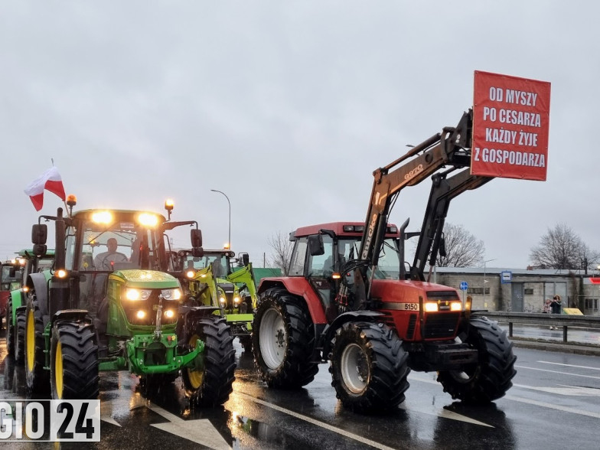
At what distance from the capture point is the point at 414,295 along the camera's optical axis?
868cm

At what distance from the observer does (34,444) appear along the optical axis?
7.04 m

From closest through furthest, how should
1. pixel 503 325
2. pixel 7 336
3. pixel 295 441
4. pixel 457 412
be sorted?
pixel 295 441 < pixel 457 412 < pixel 7 336 < pixel 503 325

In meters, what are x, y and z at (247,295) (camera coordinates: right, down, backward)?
(-1.32, 1.77, -17.24)

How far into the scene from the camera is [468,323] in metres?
9.28

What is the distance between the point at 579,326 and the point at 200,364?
1523cm

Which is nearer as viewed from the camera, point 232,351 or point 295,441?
point 295,441

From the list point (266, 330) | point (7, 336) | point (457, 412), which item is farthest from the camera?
point (7, 336)

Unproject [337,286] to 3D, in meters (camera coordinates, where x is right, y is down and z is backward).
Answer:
(0.55, 0.89, -9.80)

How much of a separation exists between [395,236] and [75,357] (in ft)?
15.5

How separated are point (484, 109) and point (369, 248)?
249cm

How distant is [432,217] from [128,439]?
4.92m

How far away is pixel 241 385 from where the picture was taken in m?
10.7

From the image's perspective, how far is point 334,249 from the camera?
10.0m

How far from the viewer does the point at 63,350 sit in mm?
8109

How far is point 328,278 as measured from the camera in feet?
33.0

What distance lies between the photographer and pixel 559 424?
7775 millimetres

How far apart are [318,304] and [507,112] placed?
12.6ft

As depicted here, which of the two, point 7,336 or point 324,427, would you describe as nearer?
point 324,427

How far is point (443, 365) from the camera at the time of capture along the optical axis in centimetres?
856

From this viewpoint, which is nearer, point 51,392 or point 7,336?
point 51,392

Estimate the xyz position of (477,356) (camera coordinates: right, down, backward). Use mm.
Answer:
(2324, 1722, -8761)

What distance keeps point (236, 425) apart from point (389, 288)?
9.07ft
